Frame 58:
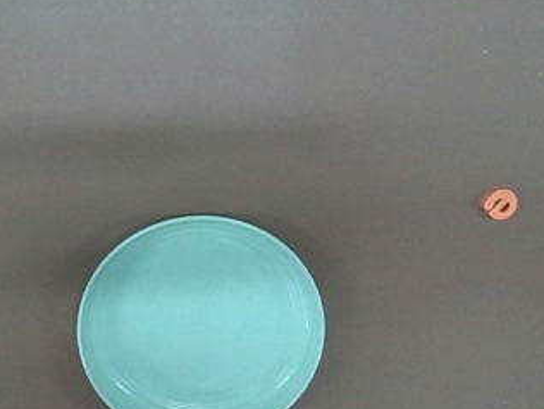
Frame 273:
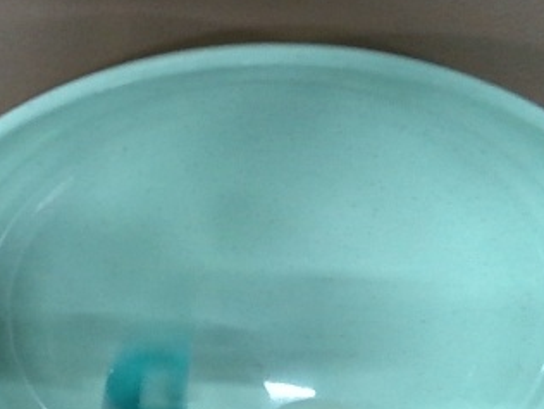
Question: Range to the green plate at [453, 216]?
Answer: 157 millimeters.

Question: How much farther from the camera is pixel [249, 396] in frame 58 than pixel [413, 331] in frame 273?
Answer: 385 millimeters.

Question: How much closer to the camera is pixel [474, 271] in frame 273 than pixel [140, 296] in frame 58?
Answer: 367 millimeters.

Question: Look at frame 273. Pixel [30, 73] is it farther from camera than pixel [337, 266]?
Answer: No.

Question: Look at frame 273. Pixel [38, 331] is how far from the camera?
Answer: 170 millimeters.

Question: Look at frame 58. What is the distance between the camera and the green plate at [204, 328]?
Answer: 549 millimeters.

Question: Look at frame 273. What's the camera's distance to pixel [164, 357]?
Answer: 178 millimeters.

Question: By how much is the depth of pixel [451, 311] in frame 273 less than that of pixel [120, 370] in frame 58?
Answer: 367 millimeters.

